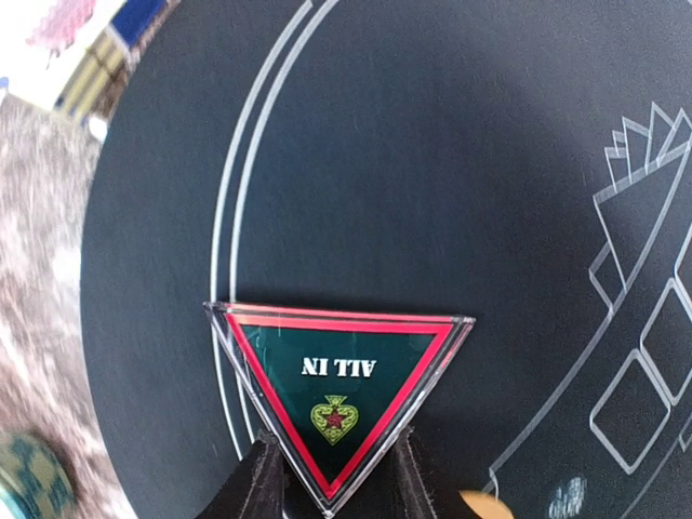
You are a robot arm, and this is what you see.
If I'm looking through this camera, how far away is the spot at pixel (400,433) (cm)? 9.2 cm
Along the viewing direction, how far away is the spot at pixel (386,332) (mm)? 97 mm
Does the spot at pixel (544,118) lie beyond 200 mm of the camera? no
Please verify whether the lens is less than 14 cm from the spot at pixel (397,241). yes
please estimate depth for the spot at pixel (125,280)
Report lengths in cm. 9.6 cm
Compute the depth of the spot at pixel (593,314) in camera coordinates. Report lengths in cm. 10.4 cm
